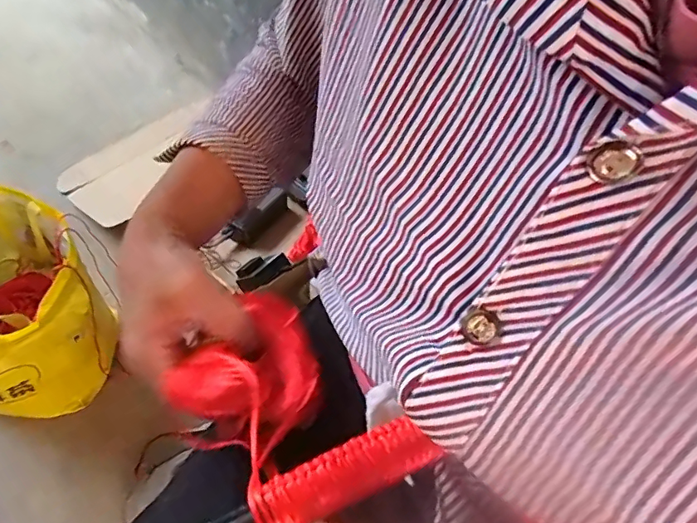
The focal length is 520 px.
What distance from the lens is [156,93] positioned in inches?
48.90

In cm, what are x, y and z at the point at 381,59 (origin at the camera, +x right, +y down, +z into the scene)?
(1.7, -12.4, 33.3)

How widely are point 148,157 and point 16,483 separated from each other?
746mm

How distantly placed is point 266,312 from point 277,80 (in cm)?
18.4

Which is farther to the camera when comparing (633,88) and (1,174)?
(1,174)

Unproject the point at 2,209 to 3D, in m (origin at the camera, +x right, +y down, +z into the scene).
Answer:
(-0.516, -0.079, 0.699)

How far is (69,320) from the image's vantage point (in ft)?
2.00

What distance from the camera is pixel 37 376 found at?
0.63 m

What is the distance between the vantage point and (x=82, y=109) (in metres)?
1.24

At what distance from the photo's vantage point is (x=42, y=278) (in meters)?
0.74

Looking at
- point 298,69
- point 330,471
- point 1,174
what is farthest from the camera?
point 1,174

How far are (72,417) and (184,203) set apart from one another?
1.753 ft

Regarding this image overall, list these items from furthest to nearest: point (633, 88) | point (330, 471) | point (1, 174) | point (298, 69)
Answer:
point (1, 174) → point (298, 69) → point (330, 471) → point (633, 88)

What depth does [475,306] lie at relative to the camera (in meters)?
0.22

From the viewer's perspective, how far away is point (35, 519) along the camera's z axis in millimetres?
608

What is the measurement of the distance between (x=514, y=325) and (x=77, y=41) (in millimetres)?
1377

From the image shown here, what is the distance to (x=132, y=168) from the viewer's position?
3.620ft

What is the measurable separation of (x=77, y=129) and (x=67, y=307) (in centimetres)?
83.4

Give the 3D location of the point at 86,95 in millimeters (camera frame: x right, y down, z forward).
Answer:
(-669, -428, 1242)

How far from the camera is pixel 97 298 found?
746 millimetres

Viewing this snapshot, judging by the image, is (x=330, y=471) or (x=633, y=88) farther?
(x=330, y=471)

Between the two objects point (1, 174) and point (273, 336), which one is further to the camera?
point (1, 174)

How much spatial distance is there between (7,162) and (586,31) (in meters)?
1.25
